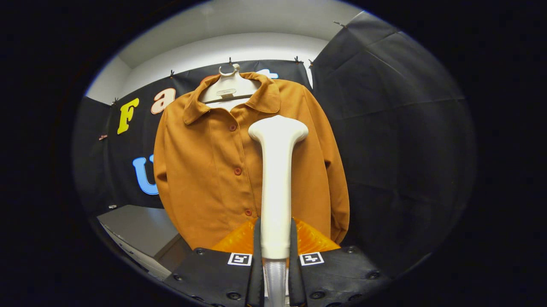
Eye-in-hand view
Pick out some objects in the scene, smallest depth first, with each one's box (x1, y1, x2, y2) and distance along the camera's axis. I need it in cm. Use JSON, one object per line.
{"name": "orange button-up shirt", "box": [153, 72, 349, 249], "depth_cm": 26.5}
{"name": "white clothes hanger", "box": [199, 64, 261, 104], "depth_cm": 30.2}

